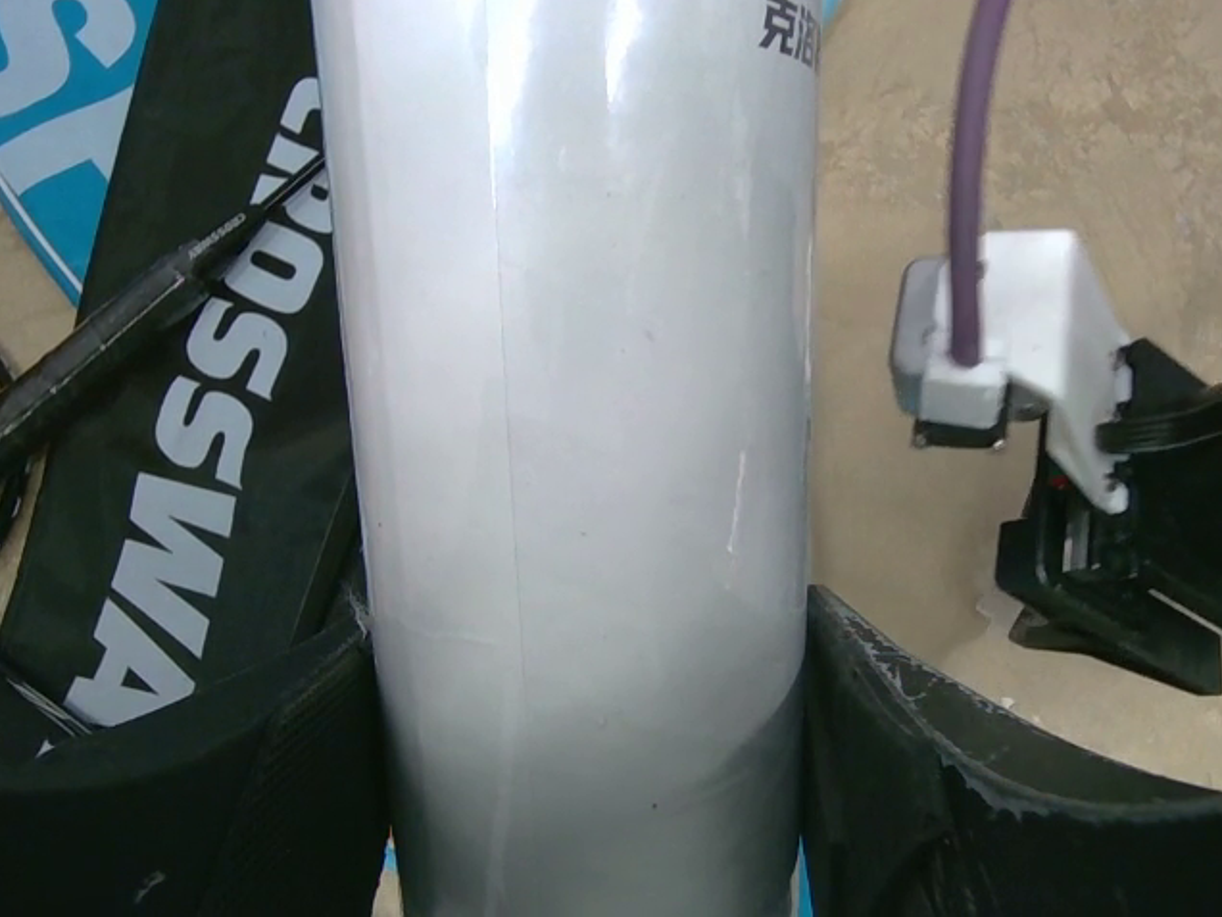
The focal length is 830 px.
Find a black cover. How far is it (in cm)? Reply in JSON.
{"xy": [204, 456], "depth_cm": 35.8}
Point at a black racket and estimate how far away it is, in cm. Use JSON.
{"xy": [50, 406], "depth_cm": 35.0}
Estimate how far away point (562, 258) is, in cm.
8.4
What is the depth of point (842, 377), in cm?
41.5
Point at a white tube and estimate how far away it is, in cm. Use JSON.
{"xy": [567, 379], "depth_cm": 8.7}
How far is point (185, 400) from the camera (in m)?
0.37
